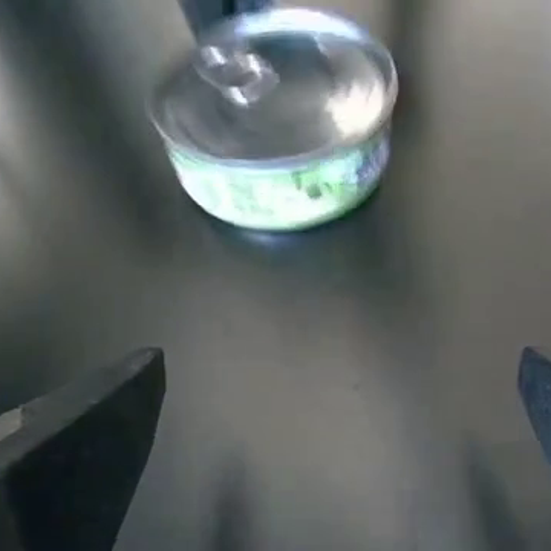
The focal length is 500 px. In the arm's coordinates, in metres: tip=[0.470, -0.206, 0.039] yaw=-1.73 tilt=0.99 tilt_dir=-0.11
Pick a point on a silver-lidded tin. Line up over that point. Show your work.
Silver-lidded tin: at (273, 104)
Spot straight below the gripper: (344, 424)
Error right in the image: about -0.019 m
Error up in the image: about 0.101 m
Image right, in the arm's axes = (cos(yaw), sin(yaw)) = (cos(-1.73), sin(-1.73)) = (-0.159, -0.987)
Image up, in the arm's axes = (-sin(yaw), cos(yaw)) = (0.987, -0.159)
Move = error right * image right + error up * image up = -0.019 * (-0.159, -0.987) + 0.101 * (0.987, -0.159) = (0.103, 0.003) m
Target = tip + move = (0.470, -0.206) + (0.103, 0.003) = (0.573, -0.203) m
Length of the move = sqrt(0.103^2 + 0.003^2) = 0.103 m
Lined up already (within 0.02 m)? 0.103 >= 0.02, so no
